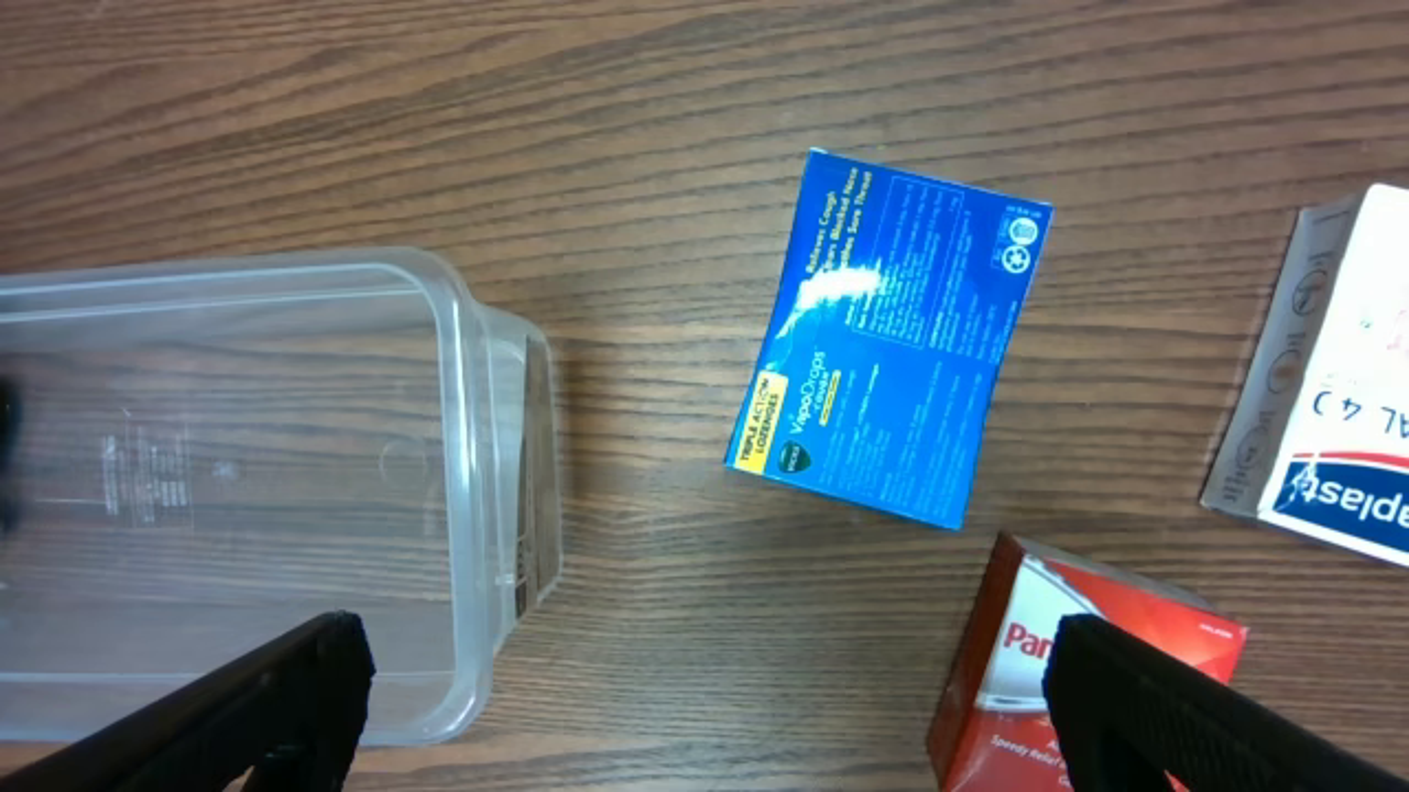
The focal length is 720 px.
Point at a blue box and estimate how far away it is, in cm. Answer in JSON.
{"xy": [912, 245], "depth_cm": 23.5}
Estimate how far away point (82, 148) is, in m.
0.315
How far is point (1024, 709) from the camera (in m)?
0.229
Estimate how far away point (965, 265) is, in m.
0.233
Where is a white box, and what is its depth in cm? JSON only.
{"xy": [1308, 474], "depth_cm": 21.1}
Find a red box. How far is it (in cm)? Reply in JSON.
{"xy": [996, 755], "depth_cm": 23.1}
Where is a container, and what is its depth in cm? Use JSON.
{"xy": [280, 465], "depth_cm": 30.2}
